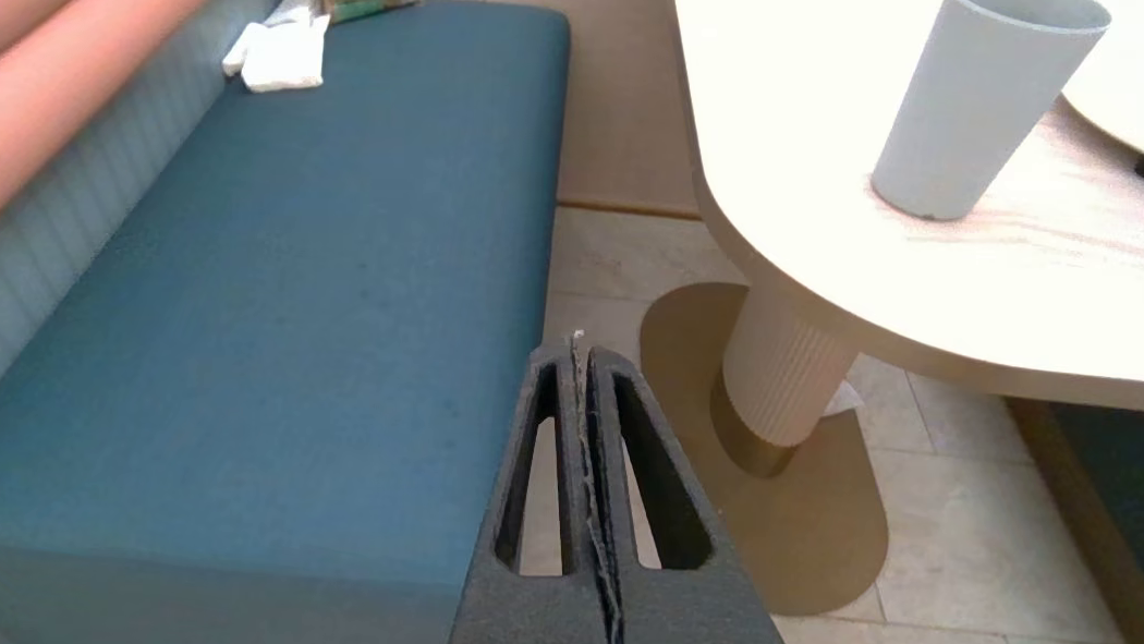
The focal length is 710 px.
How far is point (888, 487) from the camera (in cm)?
119.1
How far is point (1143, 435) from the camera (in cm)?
101.7
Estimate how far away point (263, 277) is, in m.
0.804
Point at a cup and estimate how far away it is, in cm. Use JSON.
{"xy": [1014, 36], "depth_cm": 33.7}
